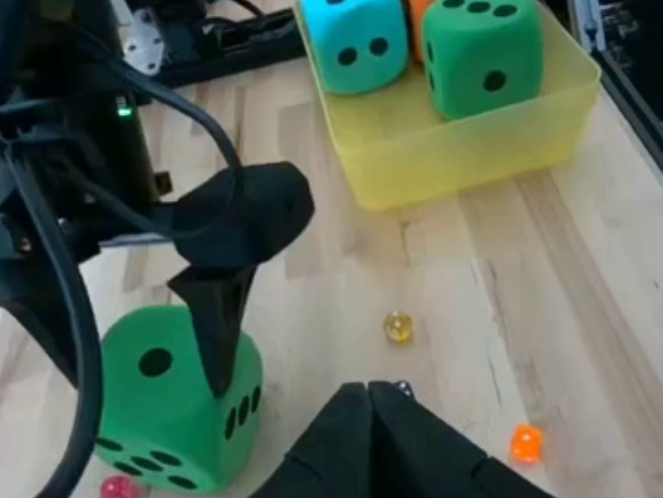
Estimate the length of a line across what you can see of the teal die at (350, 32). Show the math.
True size ≈ 8.3 cm
Opposite edges: (310, 45), (403, 17)
Size in pixels = sqrt((403 - 310)^2 + (45 - 17)^2) = 97 px
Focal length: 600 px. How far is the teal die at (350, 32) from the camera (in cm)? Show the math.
Distance = focal length * true size / size in pixels = 600 * 8.3 / 97 = 51.3 cm
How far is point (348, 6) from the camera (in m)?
0.491
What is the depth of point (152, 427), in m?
0.282
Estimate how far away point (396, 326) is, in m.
0.375
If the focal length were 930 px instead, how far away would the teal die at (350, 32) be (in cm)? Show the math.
Distance = focal length * true size / size in pixels = 930 * 8.3 / 97 = 79.6 cm
